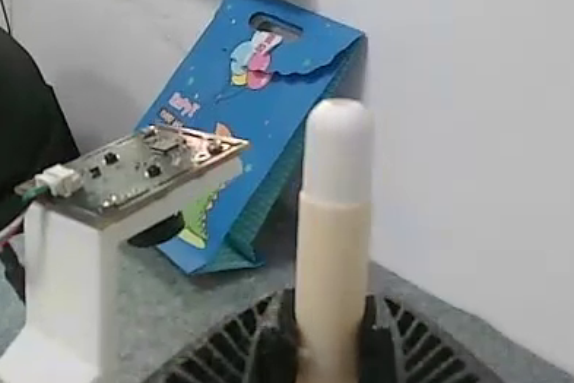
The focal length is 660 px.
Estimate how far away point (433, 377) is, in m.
0.102
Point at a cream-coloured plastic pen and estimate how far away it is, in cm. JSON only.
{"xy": [332, 253], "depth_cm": 11.7}
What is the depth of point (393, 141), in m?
0.590
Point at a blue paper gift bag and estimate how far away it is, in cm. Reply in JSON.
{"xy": [250, 122], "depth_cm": 59.7}
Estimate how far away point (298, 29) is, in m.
0.608
